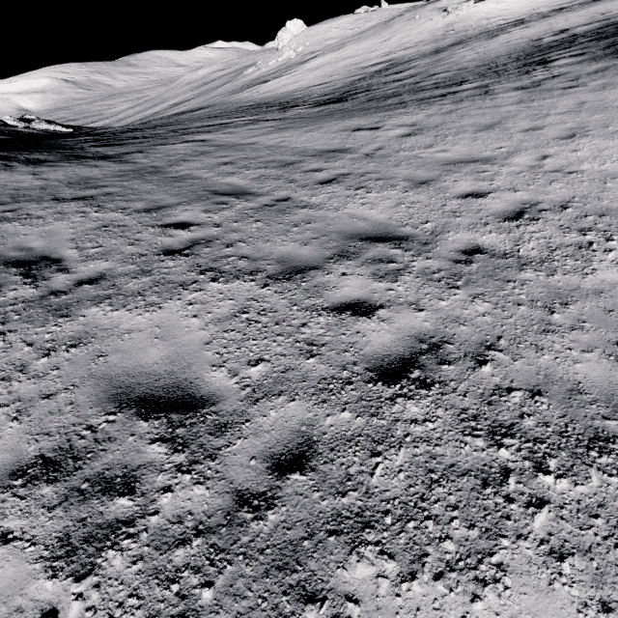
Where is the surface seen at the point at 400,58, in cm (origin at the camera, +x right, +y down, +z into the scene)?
(786, -2159, 2662)

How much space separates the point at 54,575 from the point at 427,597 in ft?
7.87

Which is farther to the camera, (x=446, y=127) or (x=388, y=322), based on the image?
(x=446, y=127)

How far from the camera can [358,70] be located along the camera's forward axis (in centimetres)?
2711

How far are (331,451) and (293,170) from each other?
787 cm

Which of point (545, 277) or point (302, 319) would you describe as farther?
point (545, 277)

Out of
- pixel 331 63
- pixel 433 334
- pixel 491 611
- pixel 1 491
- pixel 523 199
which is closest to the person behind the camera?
pixel 491 611

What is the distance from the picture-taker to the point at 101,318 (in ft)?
12.9

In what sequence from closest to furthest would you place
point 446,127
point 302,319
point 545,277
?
1. point 302,319
2. point 545,277
3. point 446,127

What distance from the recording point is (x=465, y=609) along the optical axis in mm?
1803

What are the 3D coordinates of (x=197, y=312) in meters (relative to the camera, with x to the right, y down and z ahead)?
(-1.43, 0.04, 3.96)

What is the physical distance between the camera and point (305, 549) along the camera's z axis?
6.78 ft

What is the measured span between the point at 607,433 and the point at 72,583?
4094mm

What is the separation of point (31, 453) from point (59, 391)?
63 centimetres

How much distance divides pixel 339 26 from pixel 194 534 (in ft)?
193

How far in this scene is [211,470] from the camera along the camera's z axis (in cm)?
250

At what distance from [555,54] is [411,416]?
19.5 meters

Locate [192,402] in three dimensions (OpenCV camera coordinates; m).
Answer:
(-1.12, 0.90, 2.99)

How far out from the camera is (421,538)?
2074 mm

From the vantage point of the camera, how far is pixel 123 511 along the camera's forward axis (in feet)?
7.57

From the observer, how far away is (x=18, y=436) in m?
2.77

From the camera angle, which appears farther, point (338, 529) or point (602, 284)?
point (602, 284)

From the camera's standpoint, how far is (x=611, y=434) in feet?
8.29
